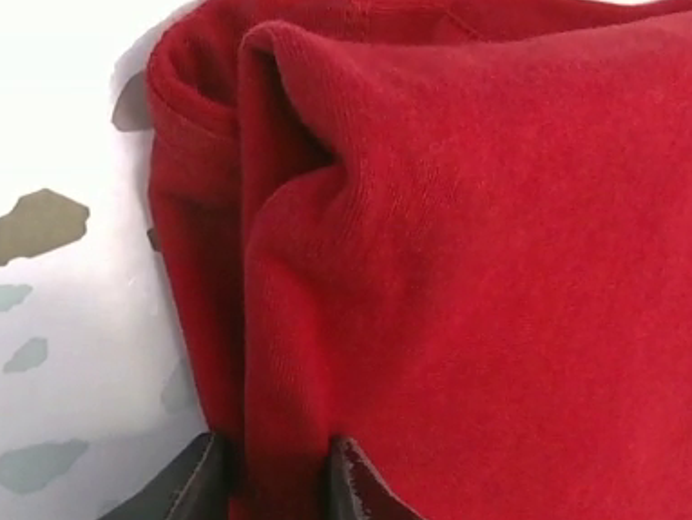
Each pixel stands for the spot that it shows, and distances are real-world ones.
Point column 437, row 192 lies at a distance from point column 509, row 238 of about 3.0 cm.
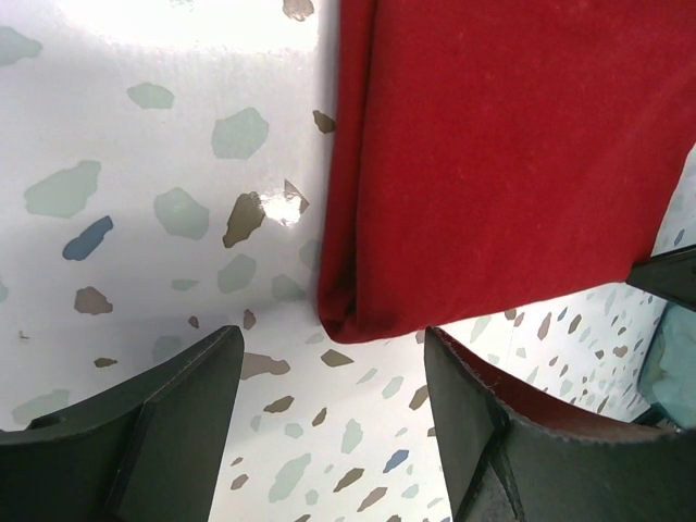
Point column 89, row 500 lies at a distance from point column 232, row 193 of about 9.6 cm.
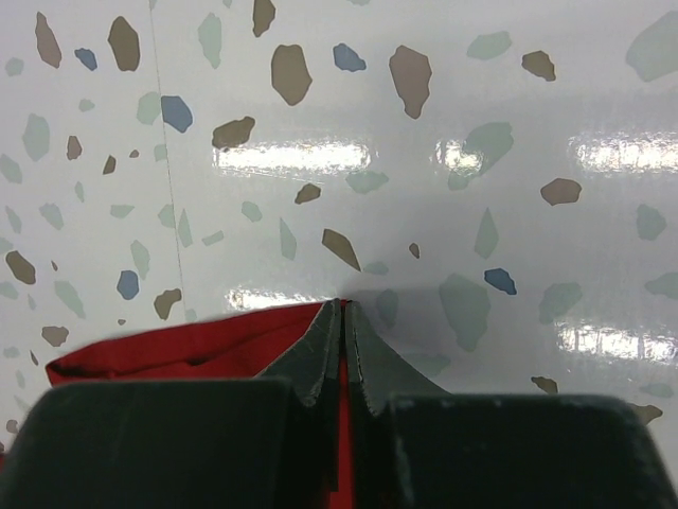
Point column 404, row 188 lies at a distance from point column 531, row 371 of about 7.3 cm.
